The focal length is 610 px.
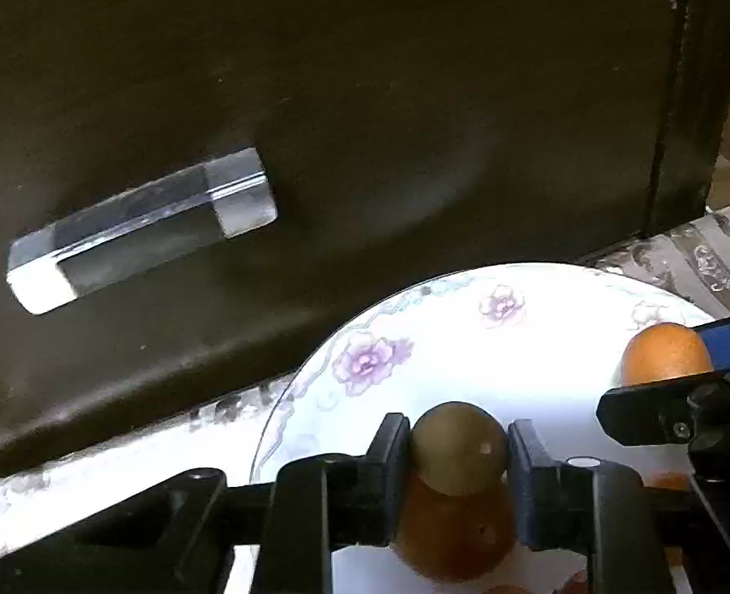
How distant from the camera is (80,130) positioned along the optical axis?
162 mm

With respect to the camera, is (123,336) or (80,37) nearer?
(80,37)

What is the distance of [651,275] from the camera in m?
0.253

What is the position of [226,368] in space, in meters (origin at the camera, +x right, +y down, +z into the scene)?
(-0.058, 0.029, 0.244)

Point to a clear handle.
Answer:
(140, 240)

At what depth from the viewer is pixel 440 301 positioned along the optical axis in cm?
22.8

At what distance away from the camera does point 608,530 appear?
0.077m

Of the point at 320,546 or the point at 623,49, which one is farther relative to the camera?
the point at 623,49

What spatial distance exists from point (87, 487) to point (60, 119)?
0.143 meters

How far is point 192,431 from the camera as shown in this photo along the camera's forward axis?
0.232 m

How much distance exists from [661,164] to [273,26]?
19.3 cm

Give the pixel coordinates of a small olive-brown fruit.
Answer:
(458, 446)

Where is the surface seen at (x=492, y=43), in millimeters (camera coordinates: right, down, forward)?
(42, -88, 192)

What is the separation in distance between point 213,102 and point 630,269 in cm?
19.2

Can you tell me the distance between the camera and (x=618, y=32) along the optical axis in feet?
0.669

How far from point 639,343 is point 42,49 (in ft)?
0.639

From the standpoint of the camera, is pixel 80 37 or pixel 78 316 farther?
pixel 78 316

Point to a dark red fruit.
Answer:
(454,527)

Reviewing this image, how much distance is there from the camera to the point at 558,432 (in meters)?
0.205

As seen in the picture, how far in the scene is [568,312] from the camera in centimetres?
22.1

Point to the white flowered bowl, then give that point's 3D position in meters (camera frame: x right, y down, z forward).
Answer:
(367, 361), at (0.001, 0.024, 0.221)
